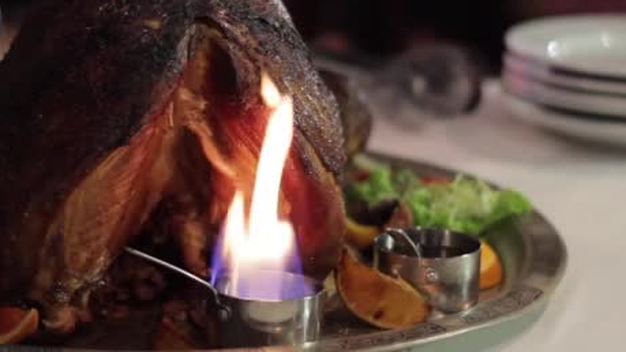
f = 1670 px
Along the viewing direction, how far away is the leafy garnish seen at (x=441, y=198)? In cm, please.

about 109.6 centimetres

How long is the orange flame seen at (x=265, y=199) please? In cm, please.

about 11.1 centimetres

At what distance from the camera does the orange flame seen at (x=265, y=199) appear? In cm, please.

about 86.2 centimetres

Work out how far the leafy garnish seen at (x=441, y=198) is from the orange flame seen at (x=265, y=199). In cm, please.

about 26.0 centimetres

